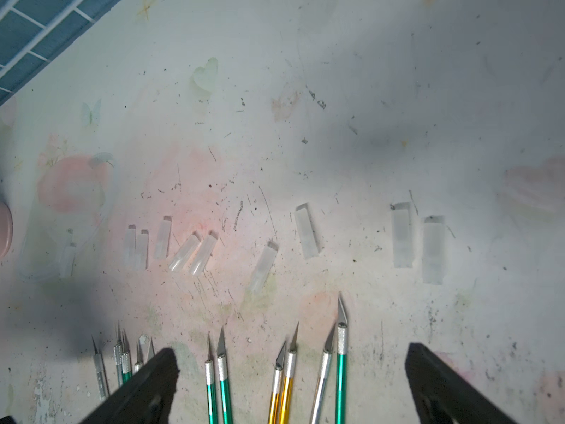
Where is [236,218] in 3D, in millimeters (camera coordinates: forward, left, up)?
(241, 46, -7)

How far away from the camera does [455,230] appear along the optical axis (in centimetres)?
17.0

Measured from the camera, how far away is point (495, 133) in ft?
0.54

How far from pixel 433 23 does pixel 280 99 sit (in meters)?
0.13

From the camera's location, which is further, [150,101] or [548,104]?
[150,101]

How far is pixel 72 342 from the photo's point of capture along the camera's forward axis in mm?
334

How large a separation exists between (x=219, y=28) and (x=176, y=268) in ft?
0.80

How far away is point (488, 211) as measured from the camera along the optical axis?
164 mm

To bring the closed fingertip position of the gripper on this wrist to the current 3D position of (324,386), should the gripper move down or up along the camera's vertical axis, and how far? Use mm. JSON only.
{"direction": "down", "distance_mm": 85}

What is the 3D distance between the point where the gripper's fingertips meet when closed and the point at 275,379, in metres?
0.15

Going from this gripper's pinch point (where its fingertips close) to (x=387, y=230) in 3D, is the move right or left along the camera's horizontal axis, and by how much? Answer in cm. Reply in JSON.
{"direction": "right", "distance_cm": 8.2}

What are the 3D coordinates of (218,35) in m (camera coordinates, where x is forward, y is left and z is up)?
(0.260, 0.068, 0.175)

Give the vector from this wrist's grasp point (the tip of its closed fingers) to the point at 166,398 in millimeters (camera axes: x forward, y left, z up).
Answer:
(-9, 44, -9)

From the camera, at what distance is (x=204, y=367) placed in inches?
9.79

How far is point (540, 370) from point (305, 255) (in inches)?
6.61

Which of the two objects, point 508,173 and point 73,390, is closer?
point 508,173

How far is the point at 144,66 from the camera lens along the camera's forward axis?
301mm

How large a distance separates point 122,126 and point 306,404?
36.0cm

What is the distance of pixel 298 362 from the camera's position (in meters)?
0.21

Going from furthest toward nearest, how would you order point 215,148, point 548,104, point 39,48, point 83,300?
point 39,48, point 83,300, point 215,148, point 548,104

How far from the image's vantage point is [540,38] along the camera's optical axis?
158 mm

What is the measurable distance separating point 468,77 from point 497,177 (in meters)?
0.07

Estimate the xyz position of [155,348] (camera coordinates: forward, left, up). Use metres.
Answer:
(0.275, 0.149, -0.149)

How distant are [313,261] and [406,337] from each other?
0.289ft

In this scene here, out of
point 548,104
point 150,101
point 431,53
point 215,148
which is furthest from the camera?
point 150,101

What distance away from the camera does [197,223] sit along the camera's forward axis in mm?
259

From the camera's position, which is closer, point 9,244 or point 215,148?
point 215,148
